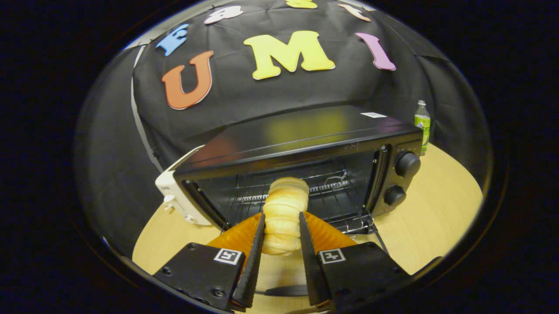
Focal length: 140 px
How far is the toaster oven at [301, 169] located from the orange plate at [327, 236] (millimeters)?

Approximately 269 millimeters

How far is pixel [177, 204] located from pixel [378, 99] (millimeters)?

Approximately 799 millimeters

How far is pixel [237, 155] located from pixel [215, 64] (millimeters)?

Approximately 587 millimeters

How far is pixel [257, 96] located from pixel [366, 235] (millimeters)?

Approximately 569 millimeters

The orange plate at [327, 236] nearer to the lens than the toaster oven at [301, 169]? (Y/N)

Y

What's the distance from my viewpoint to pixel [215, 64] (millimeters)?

Approximately 409 millimeters

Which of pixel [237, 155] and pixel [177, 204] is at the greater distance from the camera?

Pixel [177, 204]

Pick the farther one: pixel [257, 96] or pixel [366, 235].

Pixel [257, 96]

